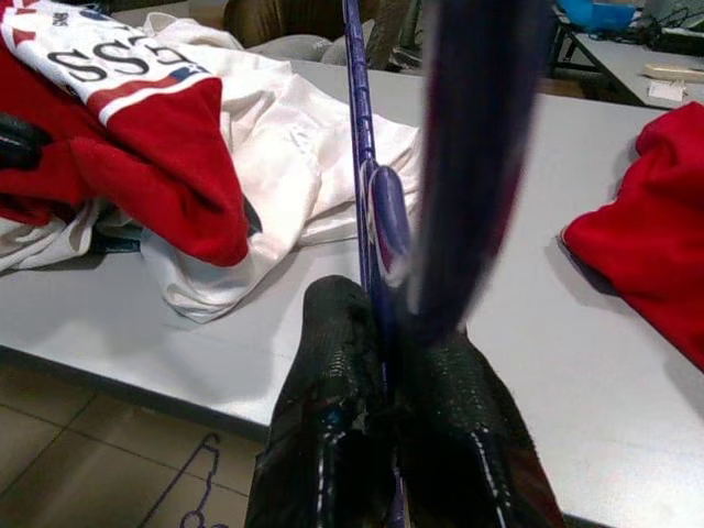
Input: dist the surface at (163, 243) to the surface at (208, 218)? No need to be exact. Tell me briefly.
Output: roughly 4 centimeters
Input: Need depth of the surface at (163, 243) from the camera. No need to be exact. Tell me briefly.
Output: Roughly 25 centimeters.
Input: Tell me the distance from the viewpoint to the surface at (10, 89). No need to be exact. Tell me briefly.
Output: I'd estimate 25 centimeters.
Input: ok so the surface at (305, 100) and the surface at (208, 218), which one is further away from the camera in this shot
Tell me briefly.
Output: The surface at (305, 100) is the more distant one.
